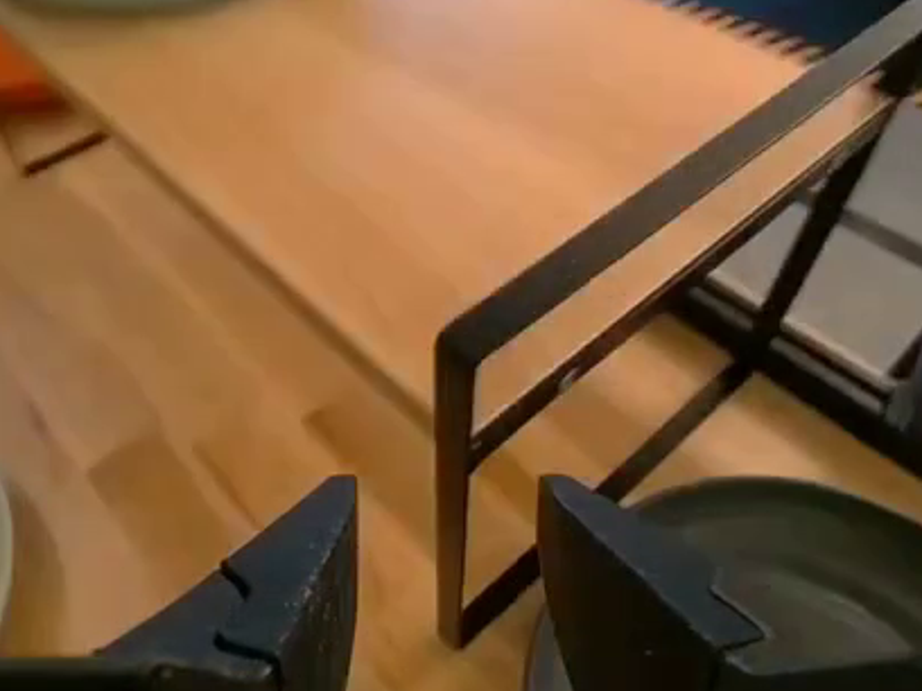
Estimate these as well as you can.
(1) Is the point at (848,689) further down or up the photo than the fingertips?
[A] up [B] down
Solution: [B] down
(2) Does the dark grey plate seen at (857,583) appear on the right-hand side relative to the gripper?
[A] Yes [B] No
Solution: [A] Yes
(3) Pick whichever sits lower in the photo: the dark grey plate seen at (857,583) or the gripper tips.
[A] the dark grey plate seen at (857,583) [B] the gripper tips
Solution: [A] the dark grey plate seen at (857,583)
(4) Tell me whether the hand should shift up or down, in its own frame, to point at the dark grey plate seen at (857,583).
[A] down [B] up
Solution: [A] down
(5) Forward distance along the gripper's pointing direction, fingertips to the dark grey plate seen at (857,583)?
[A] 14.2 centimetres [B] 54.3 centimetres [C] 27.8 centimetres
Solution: [A] 14.2 centimetres
